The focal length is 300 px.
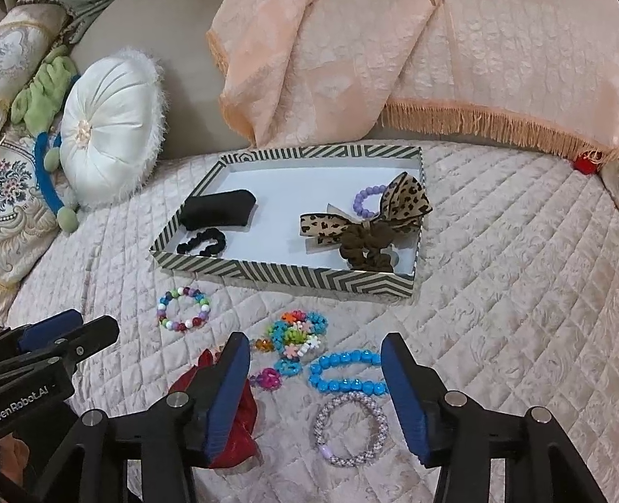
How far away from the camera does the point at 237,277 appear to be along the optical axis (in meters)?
0.34

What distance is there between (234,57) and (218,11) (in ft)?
0.45

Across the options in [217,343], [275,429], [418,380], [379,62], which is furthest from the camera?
[379,62]

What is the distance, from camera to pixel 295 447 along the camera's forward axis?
201 mm

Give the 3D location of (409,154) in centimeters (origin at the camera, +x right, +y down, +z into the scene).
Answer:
(14.2, -13.9, 40.0)

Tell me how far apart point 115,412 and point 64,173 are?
0.71 meters

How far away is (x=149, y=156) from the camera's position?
1.802ft

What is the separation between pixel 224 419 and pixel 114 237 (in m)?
0.55

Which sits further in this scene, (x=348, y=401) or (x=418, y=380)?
(x=348, y=401)

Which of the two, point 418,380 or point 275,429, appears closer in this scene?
point 418,380

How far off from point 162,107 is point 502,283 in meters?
0.67

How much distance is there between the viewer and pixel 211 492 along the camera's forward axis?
0.604 ft

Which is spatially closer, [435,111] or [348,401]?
[348,401]

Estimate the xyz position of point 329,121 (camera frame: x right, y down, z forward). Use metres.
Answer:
(0.034, -0.224, 0.489)

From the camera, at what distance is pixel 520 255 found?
0.28 m

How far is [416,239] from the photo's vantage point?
32.0 centimetres

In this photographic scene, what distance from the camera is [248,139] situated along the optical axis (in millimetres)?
594

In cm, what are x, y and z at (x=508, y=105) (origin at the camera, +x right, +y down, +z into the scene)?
(31.4, -23.5, 36.4)

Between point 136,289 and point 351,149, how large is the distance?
37.1 centimetres

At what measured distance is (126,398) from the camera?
10.18 inches

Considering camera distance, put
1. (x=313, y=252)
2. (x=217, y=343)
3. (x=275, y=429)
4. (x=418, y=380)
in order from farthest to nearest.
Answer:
(x=313, y=252) > (x=217, y=343) > (x=275, y=429) > (x=418, y=380)

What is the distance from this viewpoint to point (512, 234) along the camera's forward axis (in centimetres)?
29.7

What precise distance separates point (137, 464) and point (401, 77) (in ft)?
1.97
